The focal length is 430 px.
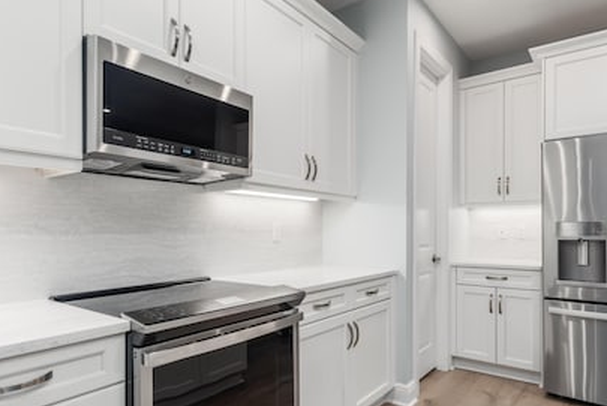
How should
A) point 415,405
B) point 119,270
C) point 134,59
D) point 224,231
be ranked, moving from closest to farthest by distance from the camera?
point 134,59 → point 119,270 → point 224,231 → point 415,405

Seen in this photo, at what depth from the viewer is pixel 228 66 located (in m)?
2.07

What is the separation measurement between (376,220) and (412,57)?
1.15m

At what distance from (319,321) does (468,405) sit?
149cm

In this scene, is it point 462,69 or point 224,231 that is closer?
point 224,231

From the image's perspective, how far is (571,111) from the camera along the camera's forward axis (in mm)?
3136

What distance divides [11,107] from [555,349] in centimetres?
344

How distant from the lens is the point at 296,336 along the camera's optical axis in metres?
1.89

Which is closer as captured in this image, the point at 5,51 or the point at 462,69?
the point at 5,51

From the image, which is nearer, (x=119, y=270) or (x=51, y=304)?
(x=51, y=304)

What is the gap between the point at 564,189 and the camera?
3.03 meters

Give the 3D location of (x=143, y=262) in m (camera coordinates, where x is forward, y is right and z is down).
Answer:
(1.97, -0.75, 0.28)

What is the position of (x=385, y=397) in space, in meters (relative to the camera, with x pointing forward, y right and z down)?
(2.87, 0.56, 1.33)

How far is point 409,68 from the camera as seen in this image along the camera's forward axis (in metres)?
2.96

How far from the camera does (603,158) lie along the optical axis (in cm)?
292

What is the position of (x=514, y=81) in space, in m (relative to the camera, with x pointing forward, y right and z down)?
(3.67, 1.76, -1.01)

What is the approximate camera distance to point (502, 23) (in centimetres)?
357

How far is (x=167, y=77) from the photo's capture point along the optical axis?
1.68m

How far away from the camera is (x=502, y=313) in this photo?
341 cm

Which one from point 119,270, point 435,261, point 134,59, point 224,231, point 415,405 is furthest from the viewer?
point 435,261

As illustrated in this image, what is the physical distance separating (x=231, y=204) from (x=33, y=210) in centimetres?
104

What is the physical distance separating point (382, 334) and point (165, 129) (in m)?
1.87

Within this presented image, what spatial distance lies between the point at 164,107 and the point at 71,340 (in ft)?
3.03
